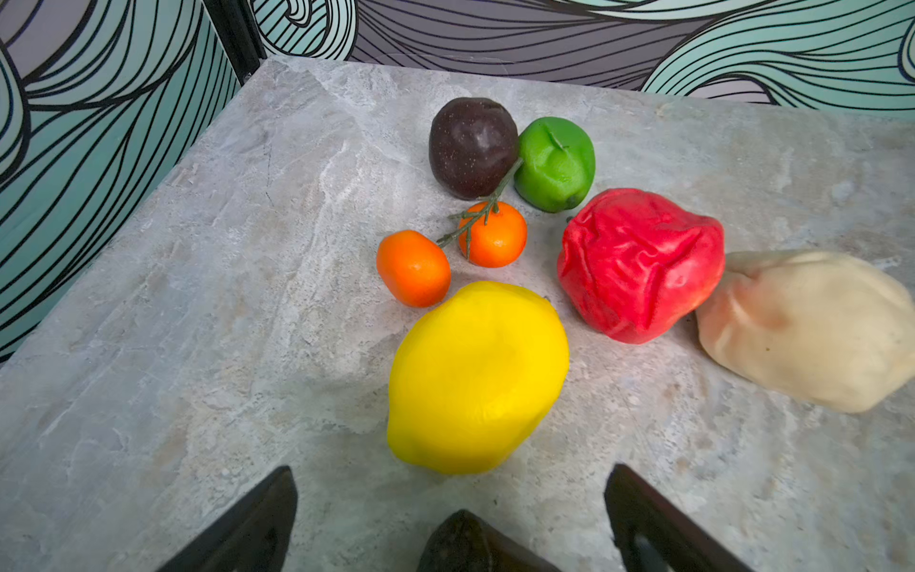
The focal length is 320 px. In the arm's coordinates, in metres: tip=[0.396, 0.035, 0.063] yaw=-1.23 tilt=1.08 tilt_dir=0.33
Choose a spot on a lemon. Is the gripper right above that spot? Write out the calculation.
Lemon: pixel (481, 360)
Spot straight below the gripper: (445, 498)
Offset right in the picture ≈ 0.011 m
Offset up in the picture ≈ 0.035 m
Picture right, in the arm's axes = (cos(yaw), sin(yaw)) = (cos(-1.23), sin(-1.23)) = (0.334, -0.942)
Picture up, in the arm's axes = (-sin(yaw), cos(yaw)) = (0.942, 0.334)
Move = offset right × picture right + offset up × picture up = 0.011 × (0.334, -0.942) + 0.035 × (0.942, 0.334) = (0.037, 0.001) m
Target = tip + move = (0.396, 0.035) + (0.037, 0.001) = (0.433, 0.036) m
Distance to move = √(0.037² + 0.001²) = 0.037 m
Lined up (within 0.02 m)? 0.037 ≥ 0.02, so no
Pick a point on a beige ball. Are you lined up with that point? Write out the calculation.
Beige ball: pixel (805, 318)
Spot straight below the gripper: (445, 498)
Offset right in the picture ≈ 0.150 m
Offset up in the picture ≈ 0.056 m
Picture right, in the arm's axes = (cos(yaw), sin(yaw)) = (cos(-1.23), sin(-1.23)) = (0.334, -0.942)
Picture up, in the arm's axes = (-sin(yaw), cos(yaw)) = (0.942, 0.334)
Move = offset right × picture right + offset up × picture up = 0.150 × (0.334, -0.942) + 0.056 × (0.942, 0.334) = (0.103, -0.123) m
Target = tip + move = (0.396, 0.035) + (0.103, -0.123) = (0.499, -0.088) m
Distance to move = √(0.103² + (-0.123)²) = 0.160 m
Lined up (within 0.02 m)? 0.160 ≥ 0.02, so no
